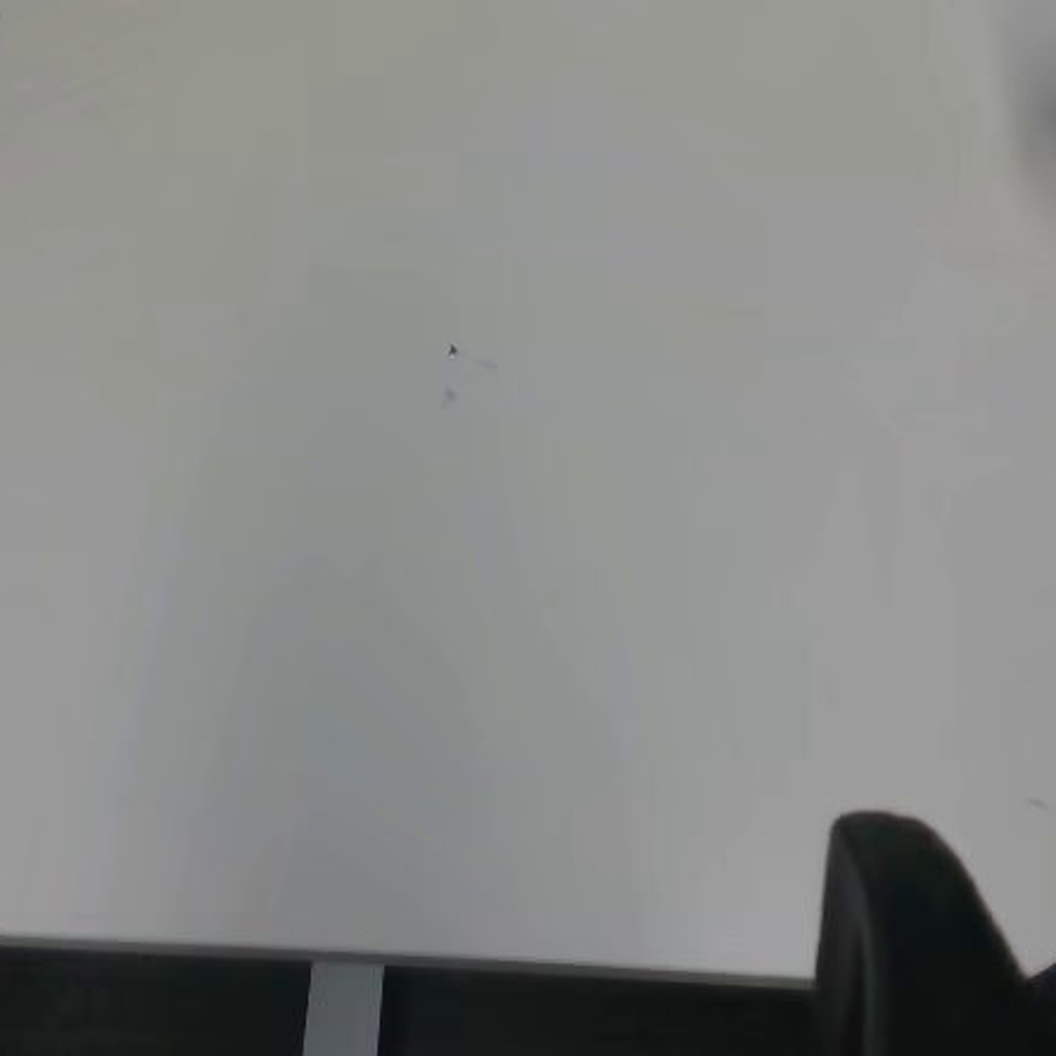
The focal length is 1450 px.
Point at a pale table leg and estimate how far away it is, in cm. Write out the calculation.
Position in the image: (342, 1033)
Edge pixels: (304, 1049), (375, 1055)
Size in pixels = √((375 − 304)² + (1055 − 1049)²) = 71 px
Physical size ≈ 5.7 cm
Distance = focal length × physical size ÷ size in pixels = 1450 × 5.7 ÷ 71 = 116.4 cm
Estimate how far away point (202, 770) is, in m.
0.489
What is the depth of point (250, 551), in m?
0.525
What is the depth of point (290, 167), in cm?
60.7
